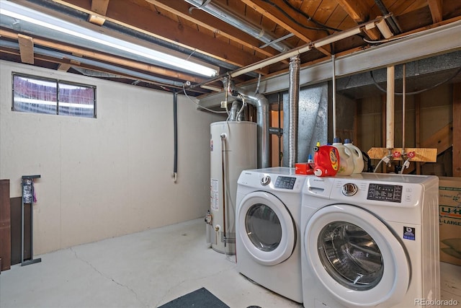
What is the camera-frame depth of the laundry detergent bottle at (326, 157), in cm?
168.4
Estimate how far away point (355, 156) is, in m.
1.938
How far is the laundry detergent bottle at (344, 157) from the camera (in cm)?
182.2
